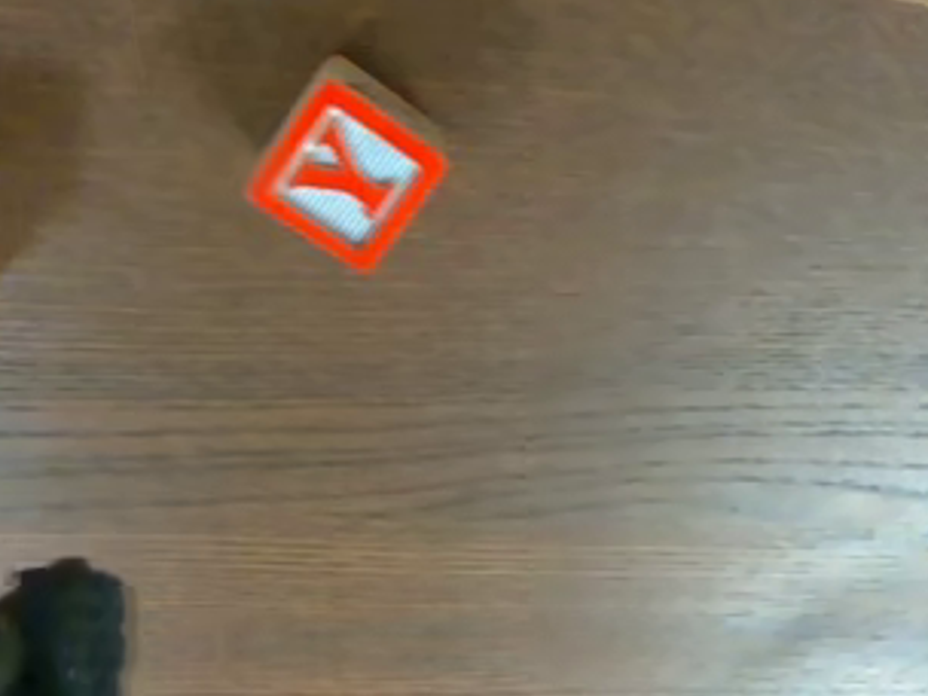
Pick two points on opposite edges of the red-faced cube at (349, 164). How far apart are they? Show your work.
Real span ≈ 3.2 cm
Edges: (287, 122), (418, 212)
Span in pixels = √((418 − 287)² + (212 − 122)²) = 159 px
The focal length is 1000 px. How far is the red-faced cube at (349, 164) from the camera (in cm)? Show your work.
Distance = focal length × real span / span in pixels = 1000 × 3.2 / 159 = 20.1 cm
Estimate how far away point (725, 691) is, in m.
0.301
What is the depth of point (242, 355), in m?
0.243
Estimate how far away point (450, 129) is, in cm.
23.0
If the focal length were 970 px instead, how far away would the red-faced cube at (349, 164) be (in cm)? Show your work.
Distance = focal length × real span / span in pixels = 970 × 3.2 / 159 = 19.5 cm
